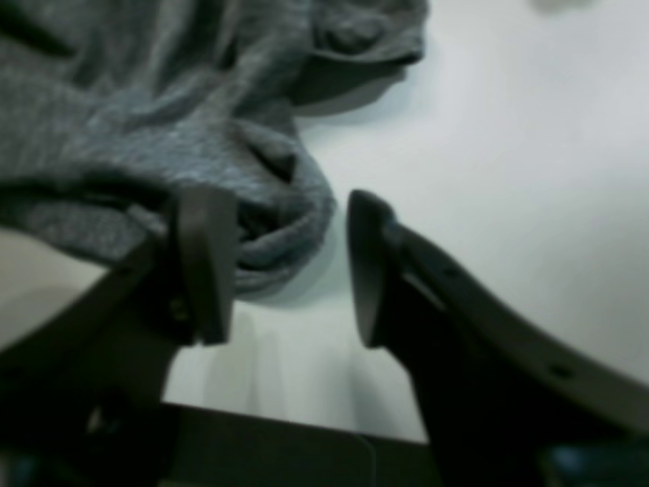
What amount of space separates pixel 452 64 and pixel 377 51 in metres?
0.045

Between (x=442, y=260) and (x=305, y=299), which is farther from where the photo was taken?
(x=305, y=299)

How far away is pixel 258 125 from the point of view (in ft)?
0.524

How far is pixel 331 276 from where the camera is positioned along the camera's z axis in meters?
0.183

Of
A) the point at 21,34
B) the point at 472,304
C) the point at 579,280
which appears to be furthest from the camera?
the point at 579,280

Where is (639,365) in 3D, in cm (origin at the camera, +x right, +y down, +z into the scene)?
(16.3, 6.4, 20.7)

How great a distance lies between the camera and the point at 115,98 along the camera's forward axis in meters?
0.152

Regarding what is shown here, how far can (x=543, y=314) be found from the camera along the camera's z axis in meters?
0.200

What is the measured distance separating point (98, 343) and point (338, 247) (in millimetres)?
133

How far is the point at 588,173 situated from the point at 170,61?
0.218m

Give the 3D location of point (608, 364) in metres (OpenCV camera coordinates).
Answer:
(0.146, 0.063, 0.205)

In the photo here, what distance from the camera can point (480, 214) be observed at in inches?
7.78

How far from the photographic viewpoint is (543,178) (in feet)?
0.671

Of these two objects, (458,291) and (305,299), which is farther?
(305,299)

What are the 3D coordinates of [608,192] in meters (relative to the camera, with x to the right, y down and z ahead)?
(0.149, -0.027, 0.210)

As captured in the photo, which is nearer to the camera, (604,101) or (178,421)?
(178,421)

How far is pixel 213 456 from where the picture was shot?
0.529 ft

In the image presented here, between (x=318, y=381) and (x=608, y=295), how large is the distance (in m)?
0.158

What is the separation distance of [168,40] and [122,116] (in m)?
0.041

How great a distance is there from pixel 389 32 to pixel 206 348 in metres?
0.176

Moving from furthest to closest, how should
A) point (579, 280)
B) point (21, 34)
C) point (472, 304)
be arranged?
point (579, 280), point (21, 34), point (472, 304)

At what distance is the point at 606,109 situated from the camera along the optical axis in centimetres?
21.3

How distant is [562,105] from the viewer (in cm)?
20.9
